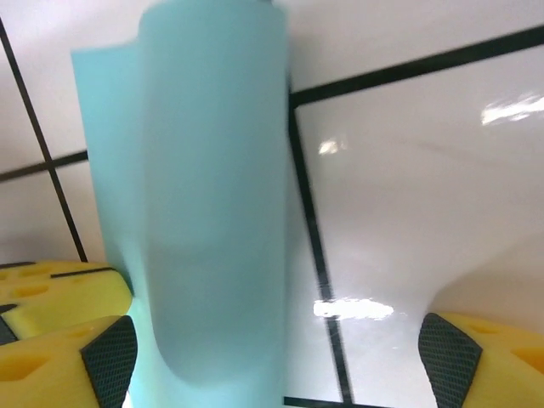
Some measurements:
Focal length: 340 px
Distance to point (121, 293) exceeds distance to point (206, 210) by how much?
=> 47 mm
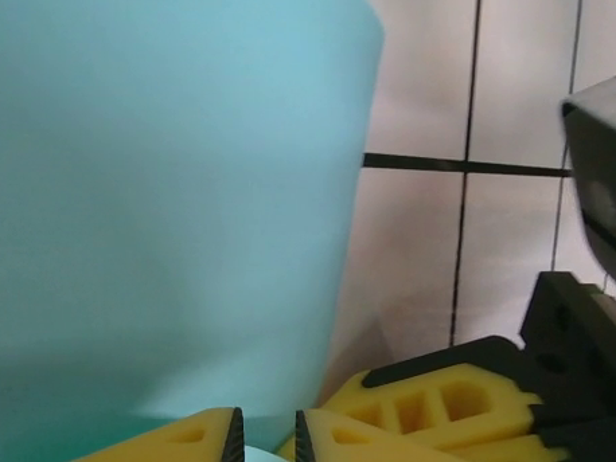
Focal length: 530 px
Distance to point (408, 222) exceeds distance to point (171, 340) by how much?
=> 61 mm
